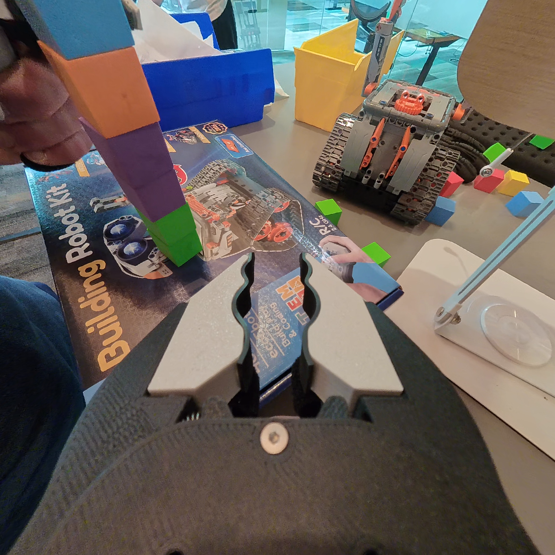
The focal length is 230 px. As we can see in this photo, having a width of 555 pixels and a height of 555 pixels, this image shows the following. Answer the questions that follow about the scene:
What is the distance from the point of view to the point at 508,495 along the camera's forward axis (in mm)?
168

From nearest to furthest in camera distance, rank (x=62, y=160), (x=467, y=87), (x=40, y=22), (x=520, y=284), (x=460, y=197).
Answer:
(x=40, y=22)
(x=467, y=87)
(x=62, y=160)
(x=520, y=284)
(x=460, y=197)

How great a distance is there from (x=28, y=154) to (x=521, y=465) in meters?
0.427

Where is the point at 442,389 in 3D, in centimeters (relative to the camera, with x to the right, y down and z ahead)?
(4.5, 3.0, 6.3)

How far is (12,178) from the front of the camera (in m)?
1.807

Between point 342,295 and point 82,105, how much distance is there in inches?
5.02

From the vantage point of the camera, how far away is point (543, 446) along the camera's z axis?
18.4 centimetres

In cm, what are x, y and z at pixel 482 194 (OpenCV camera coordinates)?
(32.1, -13.1, 36.6)

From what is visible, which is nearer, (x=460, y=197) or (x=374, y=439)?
(x=374, y=439)

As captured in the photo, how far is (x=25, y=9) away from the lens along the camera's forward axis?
7.3cm

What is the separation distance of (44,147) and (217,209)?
122 millimetres

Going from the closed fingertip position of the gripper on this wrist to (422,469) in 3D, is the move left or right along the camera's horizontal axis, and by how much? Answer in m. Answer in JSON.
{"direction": "right", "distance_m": 0.028}

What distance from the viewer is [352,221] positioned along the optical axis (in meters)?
0.312

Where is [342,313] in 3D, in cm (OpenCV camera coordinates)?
(2.5, 1.4, 8.8)

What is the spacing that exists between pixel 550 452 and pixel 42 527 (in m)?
0.306

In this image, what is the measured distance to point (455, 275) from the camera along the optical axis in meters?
0.270

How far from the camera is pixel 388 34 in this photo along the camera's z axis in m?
0.231

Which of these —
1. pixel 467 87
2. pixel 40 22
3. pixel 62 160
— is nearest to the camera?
pixel 40 22

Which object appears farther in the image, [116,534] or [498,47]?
[498,47]

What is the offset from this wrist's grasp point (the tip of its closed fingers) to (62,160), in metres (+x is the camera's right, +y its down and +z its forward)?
(-0.160, -0.072, 0.021)

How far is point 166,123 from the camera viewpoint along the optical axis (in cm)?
35.2

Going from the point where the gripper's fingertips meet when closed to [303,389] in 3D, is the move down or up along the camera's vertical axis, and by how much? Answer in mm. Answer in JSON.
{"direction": "down", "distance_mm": 101}

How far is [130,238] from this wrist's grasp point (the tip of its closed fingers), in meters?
0.133

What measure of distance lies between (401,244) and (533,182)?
315mm

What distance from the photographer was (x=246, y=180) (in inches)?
9.69

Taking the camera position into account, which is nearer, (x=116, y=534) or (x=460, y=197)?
(x=116, y=534)

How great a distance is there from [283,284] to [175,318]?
0.350 ft
